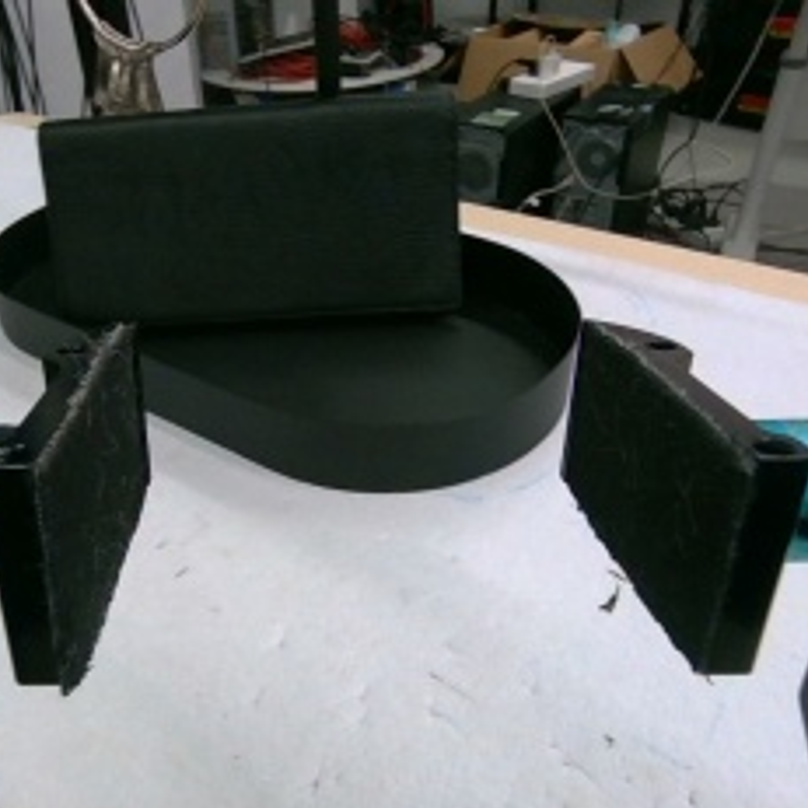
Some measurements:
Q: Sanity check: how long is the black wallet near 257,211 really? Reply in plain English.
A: Maybe 18.2 cm.
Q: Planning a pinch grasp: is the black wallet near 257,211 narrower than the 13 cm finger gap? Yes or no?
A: yes
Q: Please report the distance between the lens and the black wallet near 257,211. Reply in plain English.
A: About 33.7 cm.
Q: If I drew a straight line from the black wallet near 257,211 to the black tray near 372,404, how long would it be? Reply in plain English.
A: My estimate is 10.4 cm.
